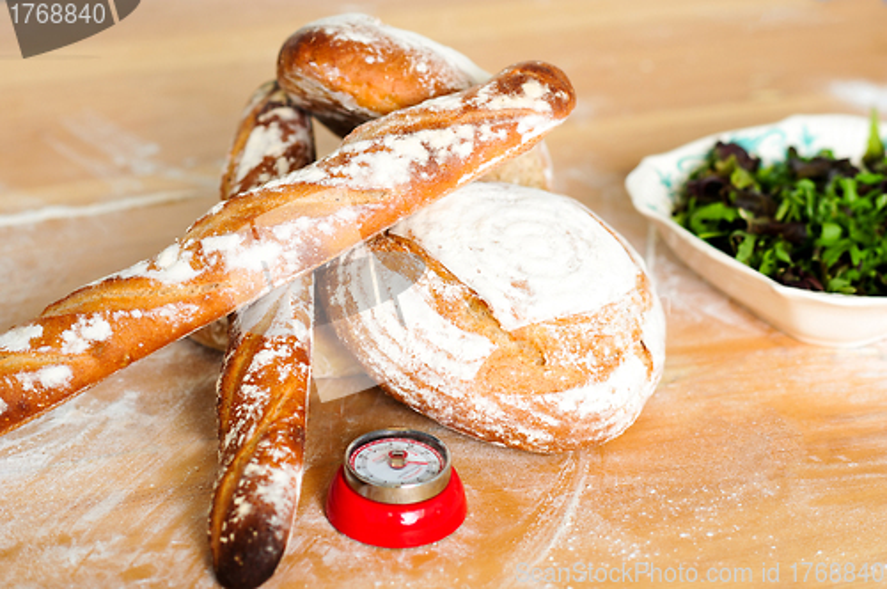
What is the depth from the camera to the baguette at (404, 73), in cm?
83.3
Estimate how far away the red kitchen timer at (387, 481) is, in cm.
71.2
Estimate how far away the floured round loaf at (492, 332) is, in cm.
76.6
